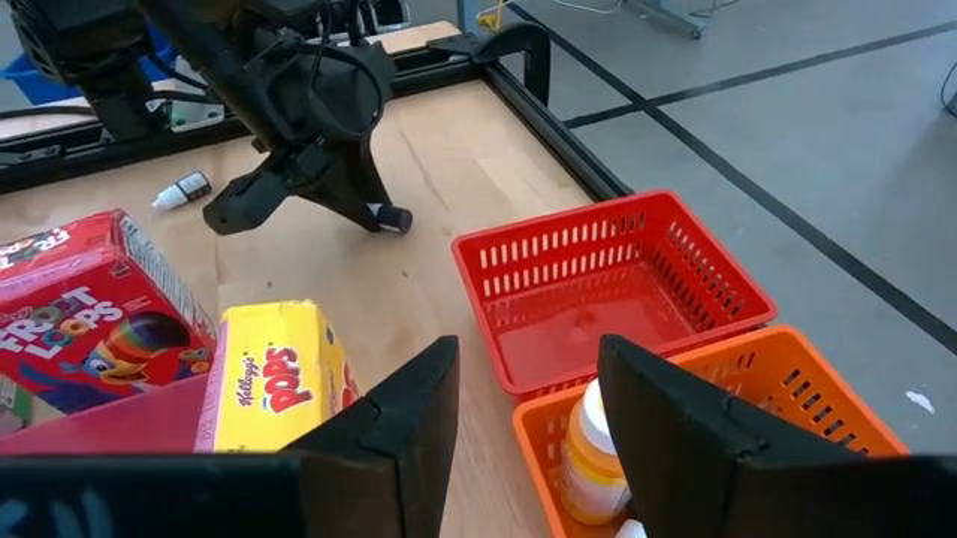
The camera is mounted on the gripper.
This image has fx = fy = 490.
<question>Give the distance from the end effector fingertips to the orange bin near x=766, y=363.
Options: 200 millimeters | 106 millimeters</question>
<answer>200 millimeters</answer>
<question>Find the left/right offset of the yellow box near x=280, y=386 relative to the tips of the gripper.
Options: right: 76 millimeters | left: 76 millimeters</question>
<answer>left: 76 millimeters</answer>
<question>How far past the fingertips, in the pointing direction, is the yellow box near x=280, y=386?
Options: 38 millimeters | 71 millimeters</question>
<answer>38 millimeters</answer>
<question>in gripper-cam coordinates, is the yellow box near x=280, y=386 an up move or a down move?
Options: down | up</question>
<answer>down</answer>
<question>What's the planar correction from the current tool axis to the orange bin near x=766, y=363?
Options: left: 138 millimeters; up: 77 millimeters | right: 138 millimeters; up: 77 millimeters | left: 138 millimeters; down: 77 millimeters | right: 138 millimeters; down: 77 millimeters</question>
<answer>right: 138 millimeters; down: 77 millimeters</answer>
